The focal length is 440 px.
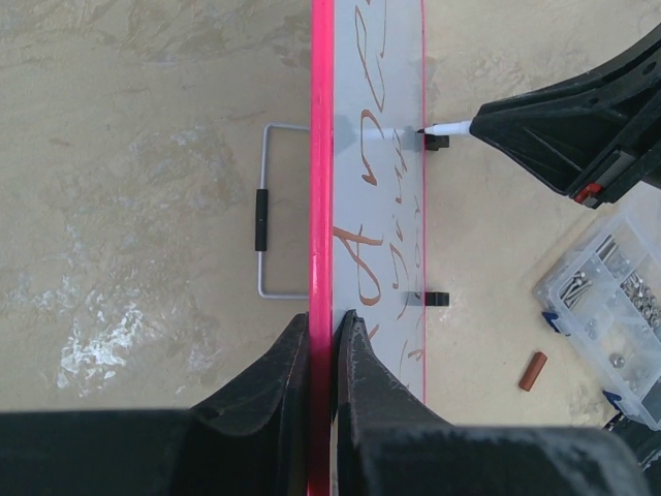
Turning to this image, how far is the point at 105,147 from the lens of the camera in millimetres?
362

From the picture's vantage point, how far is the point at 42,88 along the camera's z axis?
0.353 metres

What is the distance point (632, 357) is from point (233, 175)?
466 millimetres

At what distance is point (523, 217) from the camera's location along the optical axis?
1.504ft

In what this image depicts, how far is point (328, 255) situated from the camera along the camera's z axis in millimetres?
124

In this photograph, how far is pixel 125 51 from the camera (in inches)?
14.56

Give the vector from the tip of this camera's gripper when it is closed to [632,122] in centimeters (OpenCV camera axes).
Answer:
(16.9, -9.5, 8.9)

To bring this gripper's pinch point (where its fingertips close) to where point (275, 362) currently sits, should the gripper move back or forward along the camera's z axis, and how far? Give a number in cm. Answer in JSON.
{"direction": "back", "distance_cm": 4.6}

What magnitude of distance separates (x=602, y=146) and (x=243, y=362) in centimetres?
31.1

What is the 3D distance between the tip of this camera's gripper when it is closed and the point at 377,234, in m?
0.056

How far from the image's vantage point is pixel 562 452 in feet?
0.105

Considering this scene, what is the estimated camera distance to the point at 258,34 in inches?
15.67

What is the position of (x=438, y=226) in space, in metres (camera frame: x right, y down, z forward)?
(0.107, -0.021, 0.433)

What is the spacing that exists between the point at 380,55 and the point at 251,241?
223mm

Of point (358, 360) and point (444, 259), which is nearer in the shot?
point (358, 360)

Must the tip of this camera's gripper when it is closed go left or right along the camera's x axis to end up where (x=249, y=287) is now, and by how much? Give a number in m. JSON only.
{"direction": "left", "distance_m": 0.068}

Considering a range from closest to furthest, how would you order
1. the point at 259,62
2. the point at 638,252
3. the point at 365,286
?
the point at 365,286 < the point at 259,62 < the point at 638,252

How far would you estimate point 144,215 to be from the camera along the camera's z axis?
14.42 inches

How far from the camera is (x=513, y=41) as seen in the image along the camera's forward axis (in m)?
0.468

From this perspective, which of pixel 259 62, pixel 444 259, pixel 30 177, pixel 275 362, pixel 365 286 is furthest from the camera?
pixel 444 259

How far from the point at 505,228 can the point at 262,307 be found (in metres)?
0.259

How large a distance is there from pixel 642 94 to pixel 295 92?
27.1 cm

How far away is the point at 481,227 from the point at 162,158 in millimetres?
306

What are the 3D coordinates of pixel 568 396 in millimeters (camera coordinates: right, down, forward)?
(257, 160, 463)

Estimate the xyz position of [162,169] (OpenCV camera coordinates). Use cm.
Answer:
(-13.8, -6.4, 37.2)

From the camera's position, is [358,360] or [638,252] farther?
[638,252]

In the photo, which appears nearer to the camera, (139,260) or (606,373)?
(139,260)
